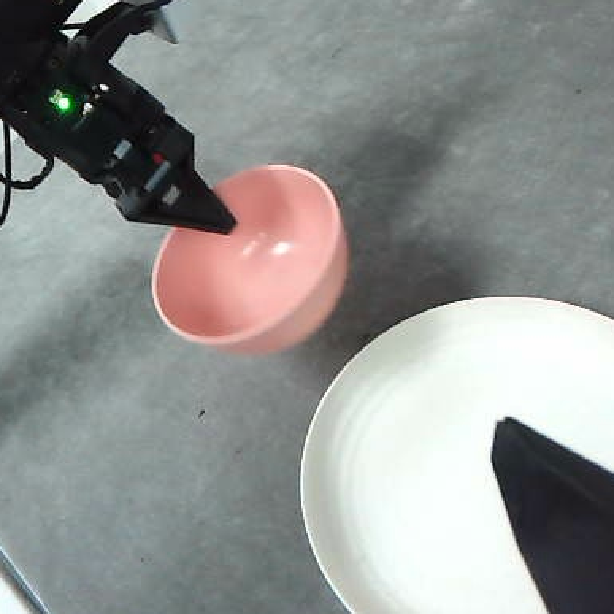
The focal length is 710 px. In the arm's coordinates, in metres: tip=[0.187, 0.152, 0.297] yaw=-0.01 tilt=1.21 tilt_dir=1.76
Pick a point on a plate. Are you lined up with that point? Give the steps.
Plate: at (424, 472)
Where the gripper would land if lowered straight down: below the image
Offset right in the image ≈ -0.014 m
Offset up in the image ≈ 0.134 m
Image right, in the arm's axes = (cos(yaw), sin(yaw)) = (cos(-0.01), sin(-0.01)) = (1.000, -0.010)
Image up, in the arm's axes = (-sin(yaw), cos(yaw)) = (0.010, 1.000)
Move = offset right × image right + offset up × image up = -0.014 × (1.000, -0.010) + 0.134 × (0.010, 1.000) = (-0.013, 0.134) m
Target = tip + move = (0.187, 0.152) + (-0.013, 0.134) = (0.174, 0.286) m
Length of the move = √((-0.013)² + 0.134²) = 0.135 m
Lined up (within 0.02 m)? 0.135 ≥ 0.02, so no
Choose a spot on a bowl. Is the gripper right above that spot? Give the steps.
Bowl: at (259, 280)
Where the gripper would land if lowered straight down: below the image
Offset right in the image ≈ -0.083 m
Offset up in the image ≈ 0.257 m
Image right, in the arm's axes = (cos(yaw), sin(yaw)) = (cos(-0.01), sin(-0.01)) = (1.000, -0.010)
Image up, in the arm's axes = (-sin(yaw), cos(yaw)) = (0.010, 1.000)
Move = offset right × image right + offset up × image up = -0.083 × (1.000, -0.010) + 0.257 × (0.010, 1.000) = (-0.080, 0.258) m
Target = tip + move = (0.187, 0.152) + (-0.080, 0.258) = (0.107, 0.410) m
Length of the move = √((-0.080)² + 0.258²) = 0.270 m
Lined up (within 0.02 m)? 0.270 ≥ 0.02, so no
